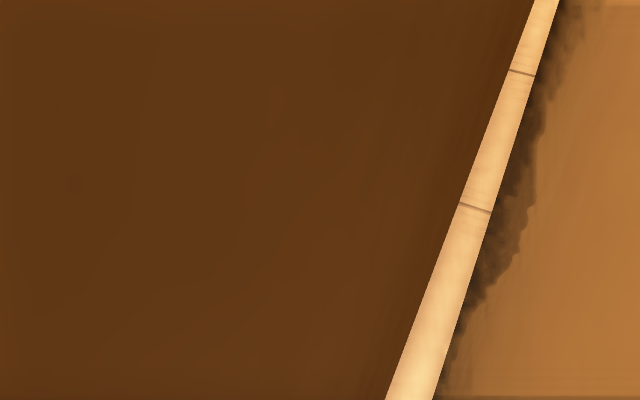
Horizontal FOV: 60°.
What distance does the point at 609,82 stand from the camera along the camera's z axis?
0.769ft

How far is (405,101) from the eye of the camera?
25.2cm

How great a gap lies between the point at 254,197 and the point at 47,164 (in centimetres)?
6.2

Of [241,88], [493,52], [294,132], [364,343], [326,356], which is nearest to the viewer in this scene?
[241,88]

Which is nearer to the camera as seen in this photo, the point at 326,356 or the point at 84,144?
the point at 84,144

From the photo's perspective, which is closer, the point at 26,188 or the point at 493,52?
the point at 26,188

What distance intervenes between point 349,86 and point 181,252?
0.274ft

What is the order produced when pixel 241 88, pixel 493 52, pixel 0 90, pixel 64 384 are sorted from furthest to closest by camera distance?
pixel 493 52 > pixel 241 88 > pixel 64 384 > pixel 0 90

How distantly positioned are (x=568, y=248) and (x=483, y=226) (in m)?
1.136

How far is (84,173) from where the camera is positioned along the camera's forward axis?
68mm

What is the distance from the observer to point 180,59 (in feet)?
0.258

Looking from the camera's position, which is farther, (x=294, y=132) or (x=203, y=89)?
(x=294, y=132)

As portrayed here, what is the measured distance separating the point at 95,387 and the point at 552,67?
0.809 m

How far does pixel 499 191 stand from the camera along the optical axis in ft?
4.154

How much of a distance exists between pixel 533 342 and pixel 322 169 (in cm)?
10.8

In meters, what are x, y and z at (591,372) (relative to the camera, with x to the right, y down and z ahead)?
(0.060, 0.038, 0.122)

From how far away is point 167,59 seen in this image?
7.6 cm

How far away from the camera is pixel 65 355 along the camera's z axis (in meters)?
0.076

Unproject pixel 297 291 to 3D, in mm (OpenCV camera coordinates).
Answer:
(-7, 30, 181)

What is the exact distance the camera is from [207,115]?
91 millimetres

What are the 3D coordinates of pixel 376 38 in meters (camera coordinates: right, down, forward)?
(0.018, -0.051, 0.172)

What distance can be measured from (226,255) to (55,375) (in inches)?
1.82

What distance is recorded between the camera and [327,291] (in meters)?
0.226
